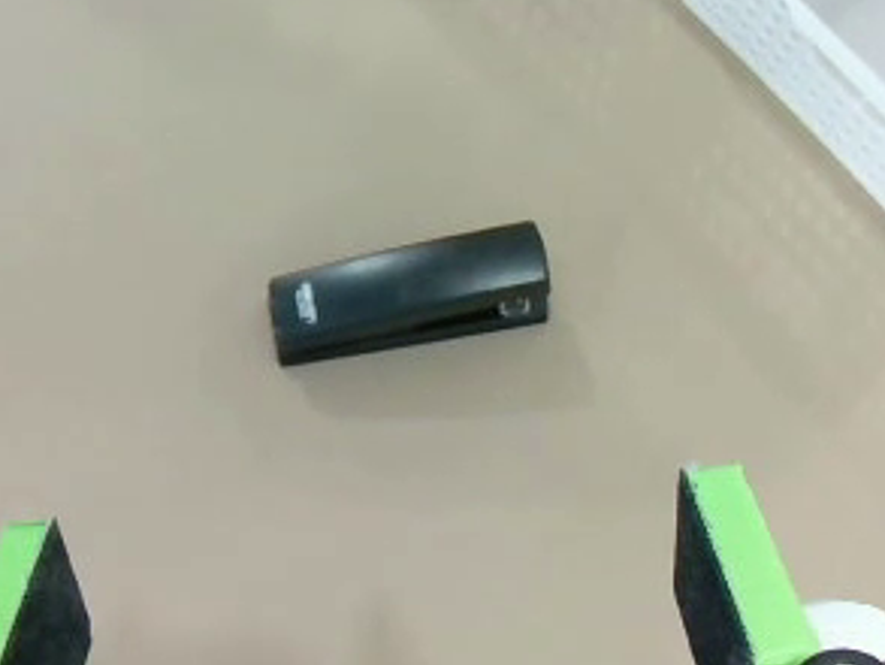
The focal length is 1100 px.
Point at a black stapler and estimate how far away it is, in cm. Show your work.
Position in the image: (412, 291)
Edges: (269, 318), (549, 270)
Size in pixels = sqrt((549 - 269)^2 + (318 - 270)^2) = 284 px
Actual size ≈ 11.4 cm
Depth = focal length * actual size / size in pixels = 1100 * 11.4 / 284 = 44.2 cm
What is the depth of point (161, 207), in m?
0.50
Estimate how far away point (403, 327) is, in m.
0.44
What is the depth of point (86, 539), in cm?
44.3
